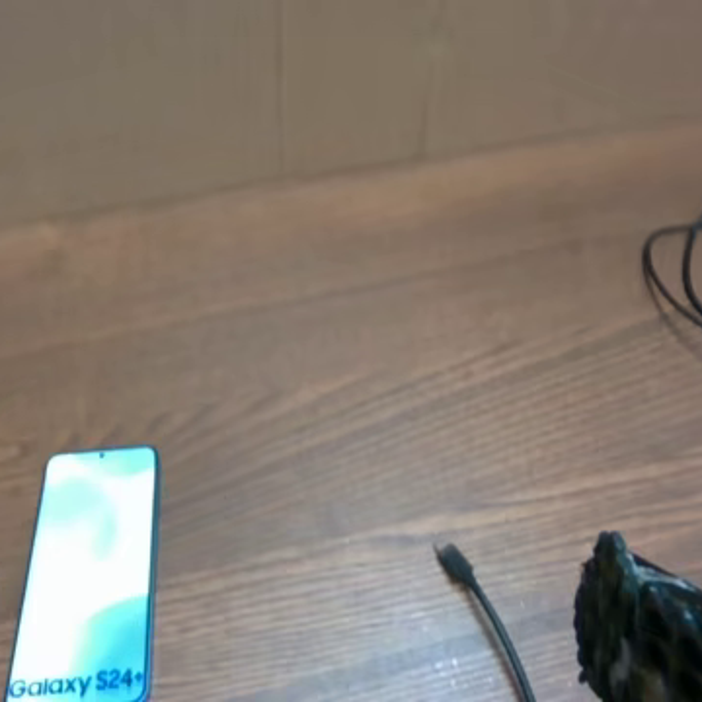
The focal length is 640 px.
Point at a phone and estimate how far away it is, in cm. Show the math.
Position in the image: (84, 621)
Opposite edges: (28, 570), (152, 577)
Apparent span = √((152 − 28)² + (577 − 570)²) = 124 px
True span ≈ 7.5 cm
Depth = focal length × true span ÷ apparent span = 640 × 7.5 ÷ 124 = 38.7 cm
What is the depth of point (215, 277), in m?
0.545
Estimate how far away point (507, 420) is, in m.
0.445
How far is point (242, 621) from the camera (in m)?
0.360
